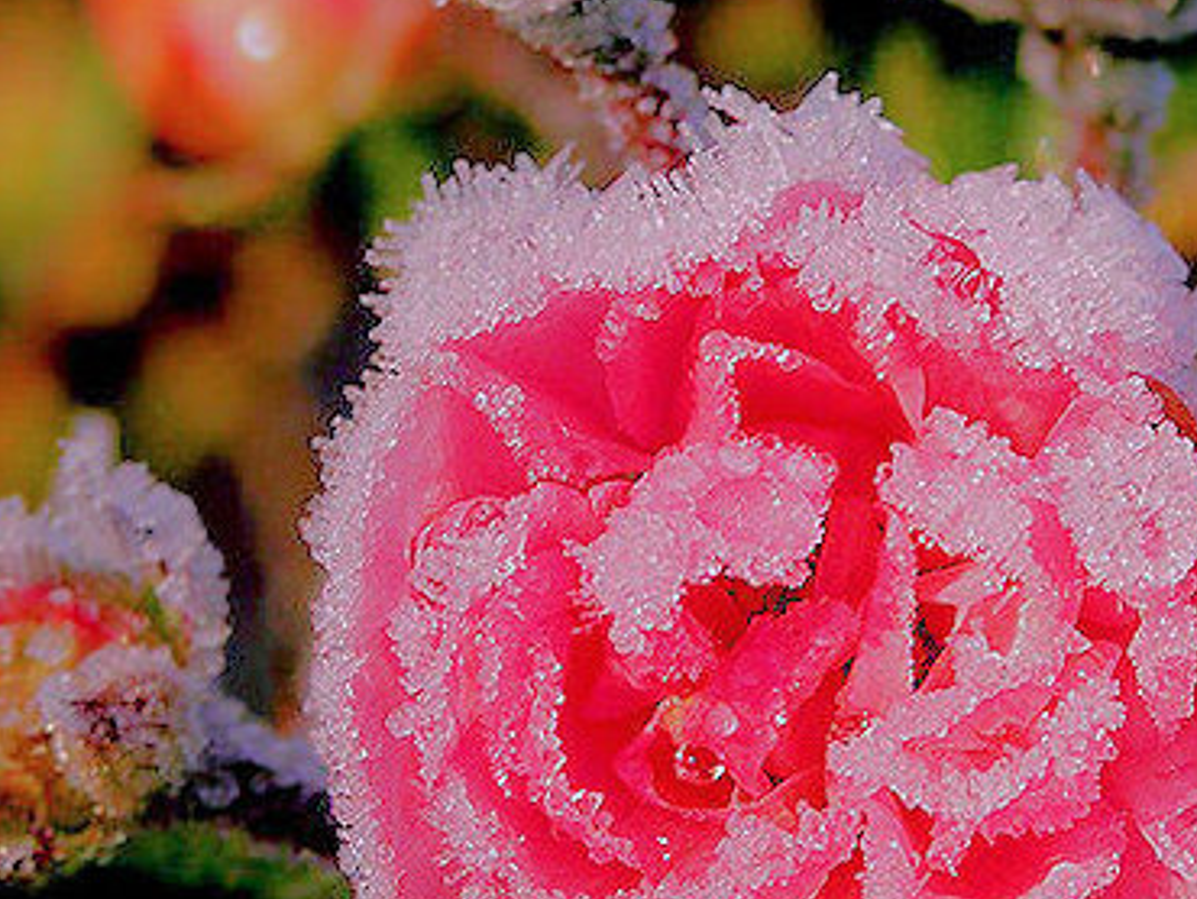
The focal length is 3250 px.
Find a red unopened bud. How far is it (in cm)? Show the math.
Position in the image: (59, 645)
Opposite edges: (63, 848), (66, 441)
Span in pixels = √((66 − 63)² + (848 − 441)²) = 407 px
Physical span ≈ 1.7 cm
Depth = focal length × physical span / span in pixels = 3250 × 1.7 / 407 = 13.6 cm
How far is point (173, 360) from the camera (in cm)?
15.3
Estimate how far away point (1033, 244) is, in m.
0.115
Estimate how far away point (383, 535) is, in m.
0.115
